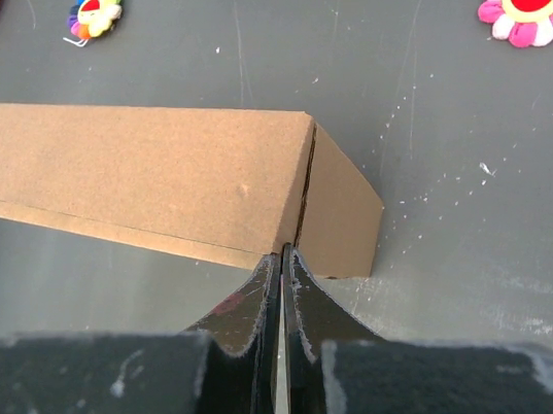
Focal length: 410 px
Which of the two, the cardboard at column 218, row 186 or the flower toy at column 95, row 12, is closer to the fingers of the gripper? cardboard
